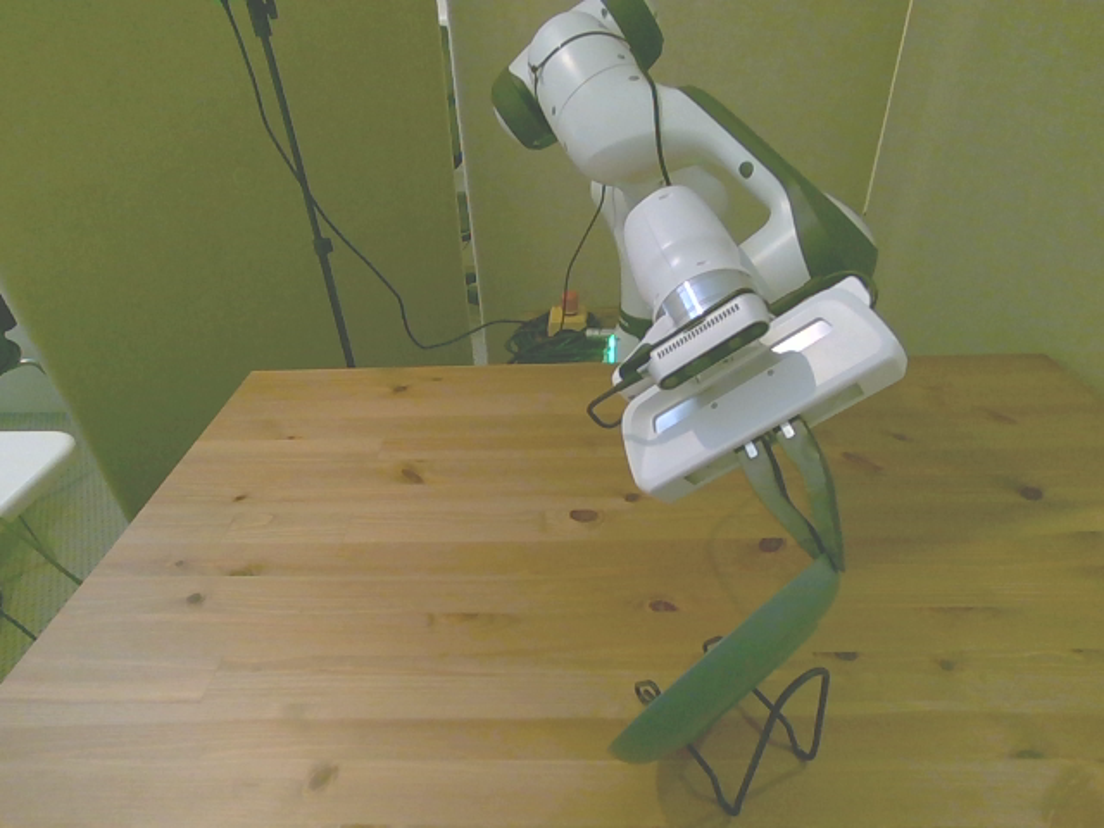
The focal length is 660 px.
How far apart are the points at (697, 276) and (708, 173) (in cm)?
21.2
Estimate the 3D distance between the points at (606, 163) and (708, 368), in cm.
27.4
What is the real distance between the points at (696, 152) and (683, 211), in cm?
14.2
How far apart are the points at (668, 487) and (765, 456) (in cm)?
7.3
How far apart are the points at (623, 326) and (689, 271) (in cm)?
7.5
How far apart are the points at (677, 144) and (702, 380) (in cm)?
27.6
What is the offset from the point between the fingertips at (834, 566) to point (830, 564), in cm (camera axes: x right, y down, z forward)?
-0.1, -0.1, 0.2
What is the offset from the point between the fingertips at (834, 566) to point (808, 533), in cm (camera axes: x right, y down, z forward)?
-1.4, -1.9, 0.5
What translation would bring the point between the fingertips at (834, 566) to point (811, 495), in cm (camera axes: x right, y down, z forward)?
-0.9, -4.2, 1.3
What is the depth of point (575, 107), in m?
0.648
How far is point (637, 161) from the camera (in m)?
0.632
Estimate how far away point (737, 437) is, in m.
0.458
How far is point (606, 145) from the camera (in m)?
0.631
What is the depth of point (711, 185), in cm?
65.8
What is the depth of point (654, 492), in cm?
48.5
